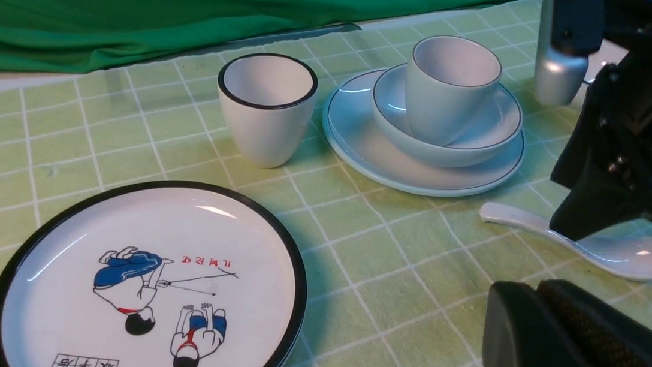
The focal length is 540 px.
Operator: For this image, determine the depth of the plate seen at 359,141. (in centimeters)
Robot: 47.4cm.
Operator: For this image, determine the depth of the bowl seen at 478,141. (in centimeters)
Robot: 45.9cm.
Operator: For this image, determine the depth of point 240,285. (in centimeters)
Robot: 36.2cm.
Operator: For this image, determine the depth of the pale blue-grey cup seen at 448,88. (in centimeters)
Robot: 40.7cm.
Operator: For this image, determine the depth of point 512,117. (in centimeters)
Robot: 46.8cm.
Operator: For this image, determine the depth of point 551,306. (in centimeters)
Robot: 10.3cm.
